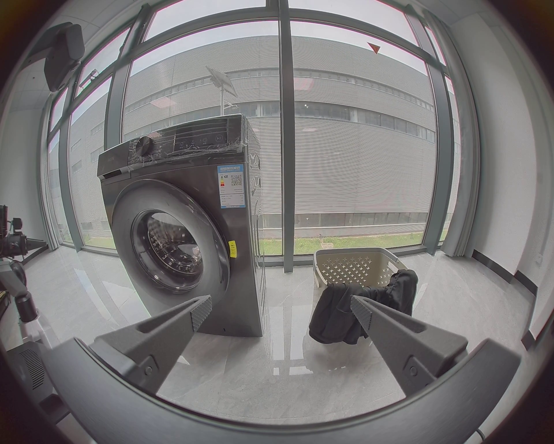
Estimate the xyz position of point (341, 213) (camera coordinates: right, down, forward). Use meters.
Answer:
(0.481, -0.060, 1.073)

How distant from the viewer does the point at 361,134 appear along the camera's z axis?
88.5 centimetres

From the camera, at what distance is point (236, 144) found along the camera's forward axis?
32.0 cm

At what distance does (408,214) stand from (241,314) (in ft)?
4.95

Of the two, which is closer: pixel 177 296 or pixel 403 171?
pixel 177 296

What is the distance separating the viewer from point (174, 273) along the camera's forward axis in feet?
1.68

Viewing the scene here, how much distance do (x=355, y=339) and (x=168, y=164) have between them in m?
0.81

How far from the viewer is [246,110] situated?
0.83 metres

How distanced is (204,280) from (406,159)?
1546mm

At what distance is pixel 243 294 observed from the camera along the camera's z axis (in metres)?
0.47

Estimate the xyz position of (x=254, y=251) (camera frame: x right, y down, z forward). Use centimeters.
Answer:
(-7.0, 9.0, 44.6)

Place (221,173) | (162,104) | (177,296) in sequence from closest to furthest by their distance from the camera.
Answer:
(221,173) → (177,296) → (162,104)

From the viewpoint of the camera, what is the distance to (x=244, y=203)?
372mm

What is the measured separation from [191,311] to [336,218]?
112.9cm

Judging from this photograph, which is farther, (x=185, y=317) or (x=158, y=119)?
(x=158, y=119)

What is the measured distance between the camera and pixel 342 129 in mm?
877

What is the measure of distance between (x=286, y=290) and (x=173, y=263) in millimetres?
642

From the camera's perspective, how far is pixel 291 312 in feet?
2.32

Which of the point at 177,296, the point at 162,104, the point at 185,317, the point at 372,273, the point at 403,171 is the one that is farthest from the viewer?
the point at 403,171

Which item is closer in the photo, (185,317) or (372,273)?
(185,317)

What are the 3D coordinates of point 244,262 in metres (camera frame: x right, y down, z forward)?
(-0.096, 0.119, 0.426)

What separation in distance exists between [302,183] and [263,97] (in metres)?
0.64

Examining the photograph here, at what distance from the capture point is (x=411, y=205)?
3.479 ft
